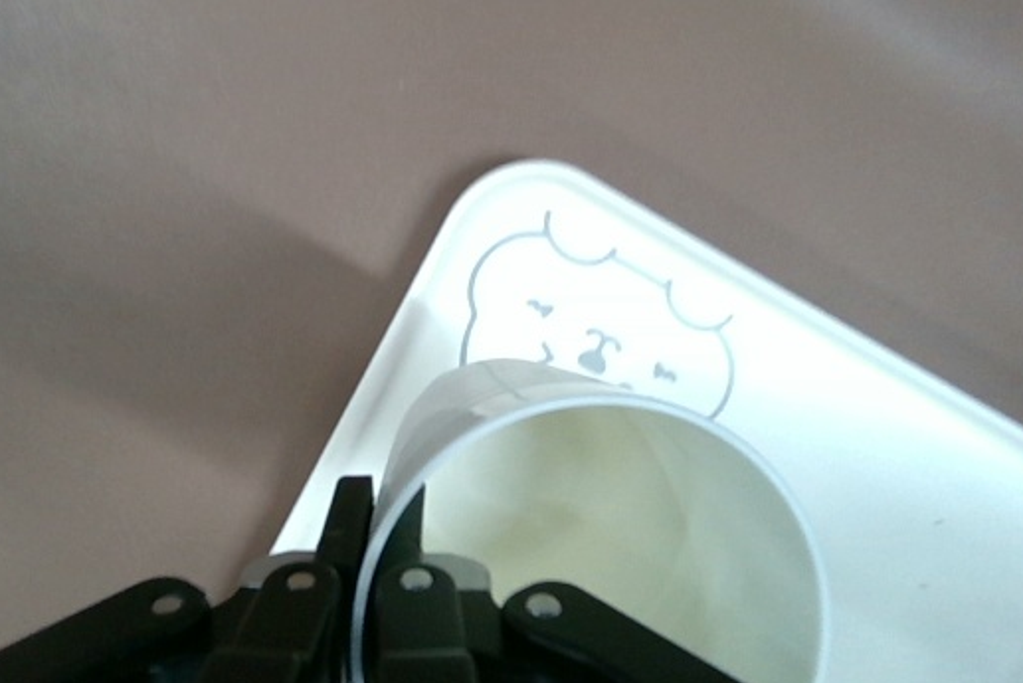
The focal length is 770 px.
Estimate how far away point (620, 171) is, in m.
0.261
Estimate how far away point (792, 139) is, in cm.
27.0
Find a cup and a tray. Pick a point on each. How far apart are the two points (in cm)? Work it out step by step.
Cup: at (553, 474), depth ≈ 20.6 cm
Tray: at (923, 489), depth ≈ 27.9 cm
Gap across the image ≈ 15.1 cm
Depth gap = 27.9 − 20.6 = 7.3 cm
Straight-line distance = √(gap across the image² + depth gap²) = √(15.1² + 7.3²) = 16.8 cm
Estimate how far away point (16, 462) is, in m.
0.236
